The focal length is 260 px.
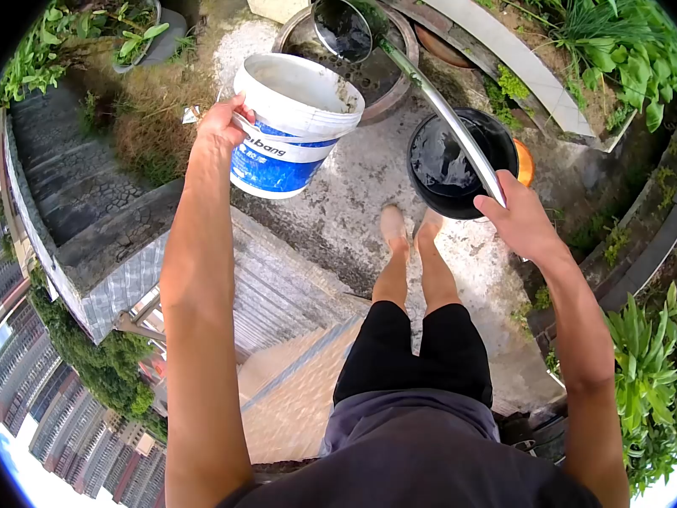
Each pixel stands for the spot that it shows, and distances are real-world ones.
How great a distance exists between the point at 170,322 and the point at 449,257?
1.09 m

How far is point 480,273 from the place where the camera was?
42.12 inches

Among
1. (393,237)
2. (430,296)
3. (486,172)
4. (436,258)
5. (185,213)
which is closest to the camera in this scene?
(185,213)

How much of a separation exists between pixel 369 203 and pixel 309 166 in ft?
1.83

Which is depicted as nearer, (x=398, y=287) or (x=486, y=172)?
(x=486, y=172)

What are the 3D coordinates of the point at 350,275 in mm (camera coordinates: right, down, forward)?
(54, 102, 1228)

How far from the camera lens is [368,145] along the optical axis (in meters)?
0.96

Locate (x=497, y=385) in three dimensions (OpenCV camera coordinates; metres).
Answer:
(1.099, 0.912, 1.404)

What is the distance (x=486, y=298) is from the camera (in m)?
1.12

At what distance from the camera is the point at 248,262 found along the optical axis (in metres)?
1.73

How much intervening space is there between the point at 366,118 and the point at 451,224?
61.8cm

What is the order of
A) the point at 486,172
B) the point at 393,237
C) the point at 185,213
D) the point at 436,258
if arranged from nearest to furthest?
1. the point at 185,213
2. the point at 486,172
3. the point at 436,258
4. the point at 393,237

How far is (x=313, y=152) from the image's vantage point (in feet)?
1.55

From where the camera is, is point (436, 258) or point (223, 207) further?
point (436, 258)

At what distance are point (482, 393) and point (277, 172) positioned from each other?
0.61 meters

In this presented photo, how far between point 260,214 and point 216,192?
90.8 centimetres

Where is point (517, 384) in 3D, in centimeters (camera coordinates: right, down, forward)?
(125.6, 92.3, 135.8)

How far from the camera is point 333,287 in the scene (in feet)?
4.23

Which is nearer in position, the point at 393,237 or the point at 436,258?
the point at 436,258

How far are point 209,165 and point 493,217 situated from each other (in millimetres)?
372

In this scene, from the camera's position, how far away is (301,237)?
1.19m

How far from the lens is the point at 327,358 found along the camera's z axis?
147.2 centimetres

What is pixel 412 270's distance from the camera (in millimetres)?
1155
